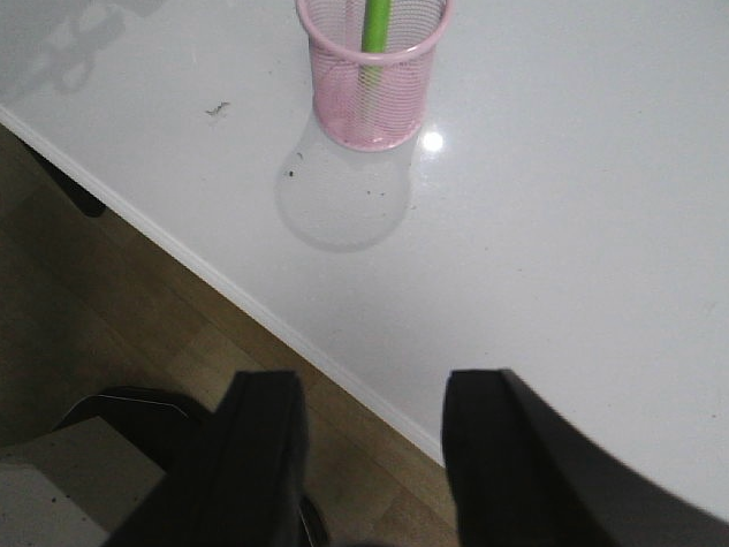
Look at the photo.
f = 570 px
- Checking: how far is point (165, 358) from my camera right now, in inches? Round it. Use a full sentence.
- Point (165, 358) is at a depth of 46 inches.
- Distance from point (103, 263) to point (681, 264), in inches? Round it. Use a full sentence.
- The actual distance between point (681, 264) and point (103, 263) is close to 45 inches.
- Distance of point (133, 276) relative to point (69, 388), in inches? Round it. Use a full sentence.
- Going straight from point (69, 388) to point (133, 276) covers 10 inches.
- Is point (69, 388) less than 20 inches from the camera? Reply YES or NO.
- NO
